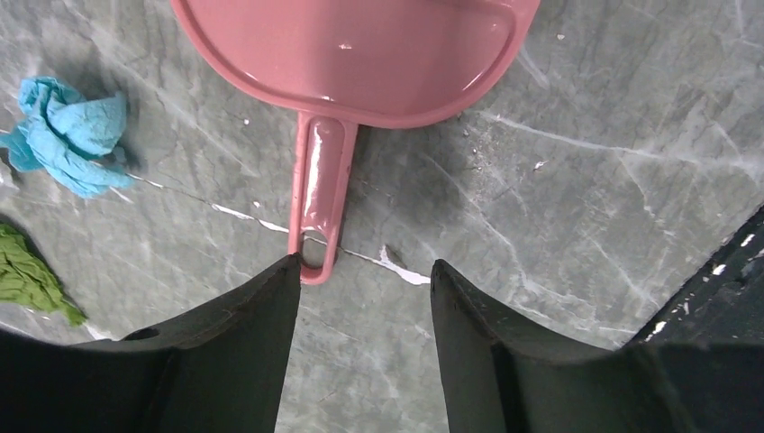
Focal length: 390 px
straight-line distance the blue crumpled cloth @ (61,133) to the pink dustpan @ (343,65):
11 cm.
